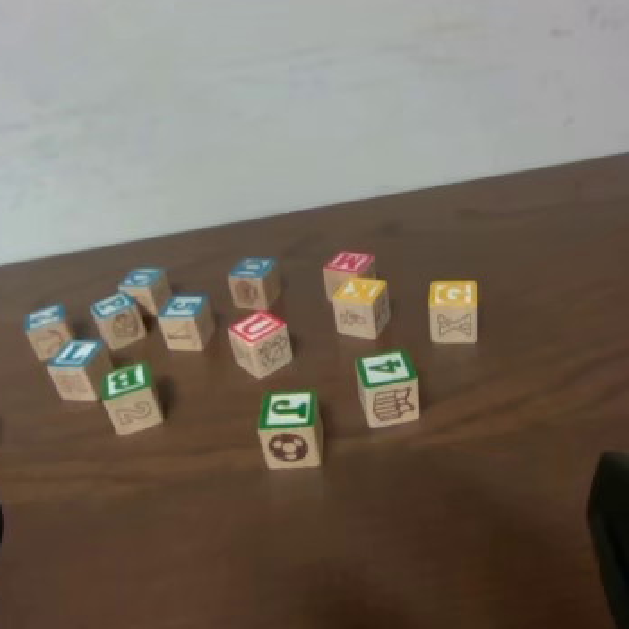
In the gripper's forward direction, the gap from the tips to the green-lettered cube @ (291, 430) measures 18 cm.
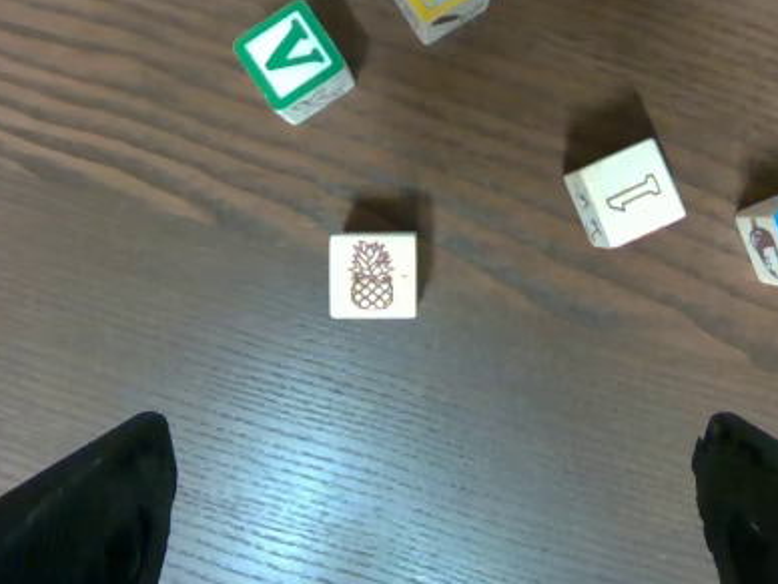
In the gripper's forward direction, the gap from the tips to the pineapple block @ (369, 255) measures 13 cm.
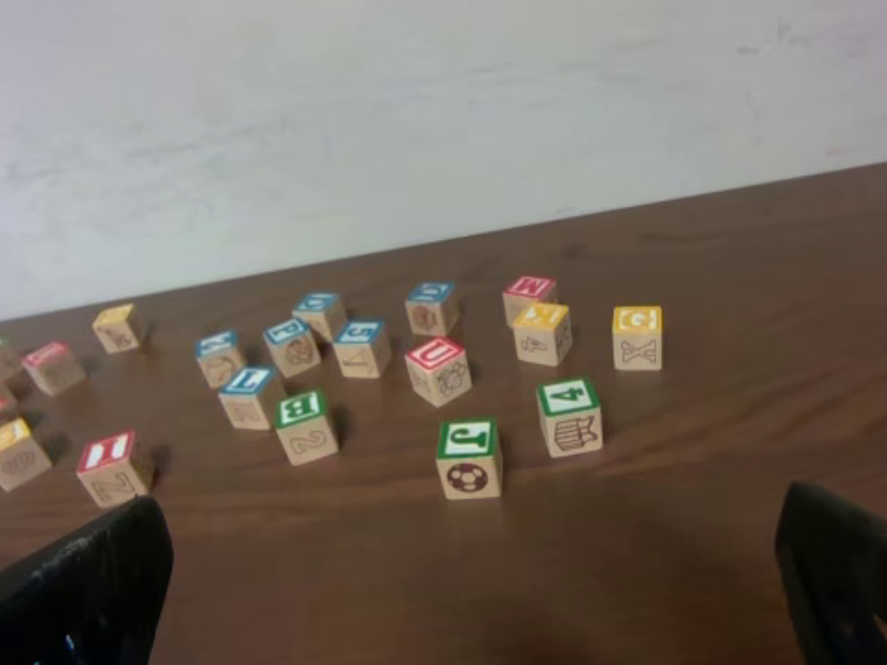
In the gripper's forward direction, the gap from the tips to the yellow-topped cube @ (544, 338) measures 29 cm.
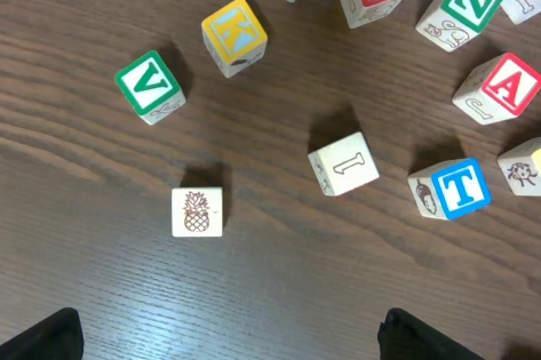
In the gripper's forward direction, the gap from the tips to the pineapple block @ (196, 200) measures 13 cm.
